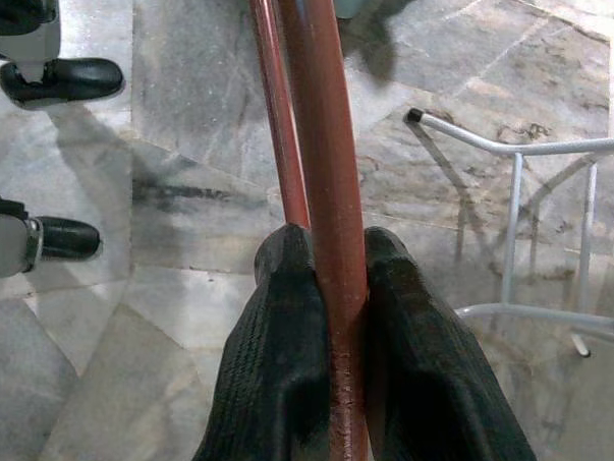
- If you measured straight from the point at (125, 329) to the point at (408, 311) with a ruler, what would you get (centimeters)?
= 79.7
- In this picture, how far from the camera is the point at (106, 420) (centimeters)?
= 75.5
- If I'm looking through this camera, how far away is the point at (400, 196) (centimeters)?
= 93.9
- Work out whether the point at (116, 283) or the point at (606, 95) is the more distant one.
= point at (606, 95)
- Quick one: depth of the point at (125, 329) (centimeters)?
= 76.1
